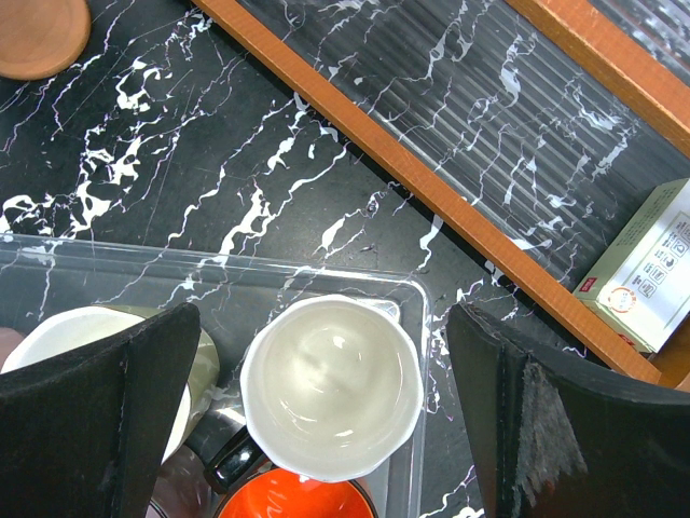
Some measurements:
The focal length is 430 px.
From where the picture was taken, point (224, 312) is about 30.3cm away.
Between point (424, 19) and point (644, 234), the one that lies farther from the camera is point (424, 19).
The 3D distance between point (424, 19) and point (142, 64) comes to 22.2cm.
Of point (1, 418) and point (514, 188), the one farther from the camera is point (514, 188).
